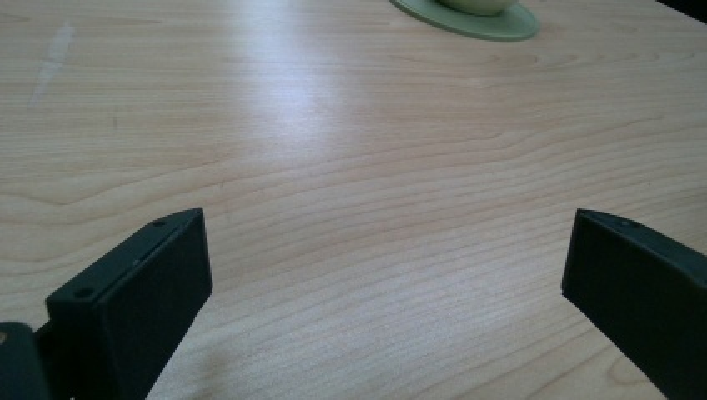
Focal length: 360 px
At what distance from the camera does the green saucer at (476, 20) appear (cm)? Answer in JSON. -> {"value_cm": 33.4}
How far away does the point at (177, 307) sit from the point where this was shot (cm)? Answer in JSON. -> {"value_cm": 7.8}
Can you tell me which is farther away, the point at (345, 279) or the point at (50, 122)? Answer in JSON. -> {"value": "point at (50, 122)"}
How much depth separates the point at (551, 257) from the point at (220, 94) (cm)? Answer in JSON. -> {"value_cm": 3.9}
